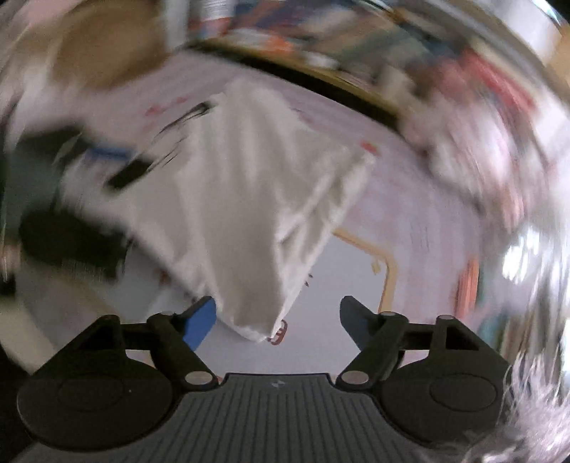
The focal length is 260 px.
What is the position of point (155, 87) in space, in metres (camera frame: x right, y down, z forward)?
(-0.227, -0.282, 0.409)

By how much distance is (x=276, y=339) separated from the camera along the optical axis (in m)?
0.22

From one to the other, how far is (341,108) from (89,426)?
0.56 metres

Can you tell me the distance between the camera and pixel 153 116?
35.6 centimetres

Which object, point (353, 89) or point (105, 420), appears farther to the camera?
point (353, 89)

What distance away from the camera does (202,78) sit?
1.481 feet

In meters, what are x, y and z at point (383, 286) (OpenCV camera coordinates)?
(0.116, 0.054, 0.268)

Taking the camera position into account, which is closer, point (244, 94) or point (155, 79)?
point (244, 94)

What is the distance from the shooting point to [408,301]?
10.36 inches

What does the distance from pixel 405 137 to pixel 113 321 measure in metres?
0.54

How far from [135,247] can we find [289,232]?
15.3cm

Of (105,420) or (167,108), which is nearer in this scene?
(105,420)

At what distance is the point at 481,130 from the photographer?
1.074 feet

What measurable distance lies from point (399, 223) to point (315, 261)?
0.14 metres

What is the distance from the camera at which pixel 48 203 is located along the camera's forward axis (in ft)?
0.44

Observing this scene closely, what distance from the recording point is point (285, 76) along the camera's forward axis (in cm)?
53.4

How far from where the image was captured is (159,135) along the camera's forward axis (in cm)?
33.3

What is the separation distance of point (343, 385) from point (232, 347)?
174 mm

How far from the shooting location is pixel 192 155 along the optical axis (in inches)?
11.46

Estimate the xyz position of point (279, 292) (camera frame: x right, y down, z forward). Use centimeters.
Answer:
(0.3, 4.5, 21.3)

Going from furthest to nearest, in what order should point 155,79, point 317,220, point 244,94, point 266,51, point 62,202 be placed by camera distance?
point 266,51 > point 155,79 > point 244,94 > point 317,220 > point 62,202

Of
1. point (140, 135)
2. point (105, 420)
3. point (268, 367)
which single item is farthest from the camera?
point (140, 135)

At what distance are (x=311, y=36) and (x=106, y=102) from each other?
46.1cm
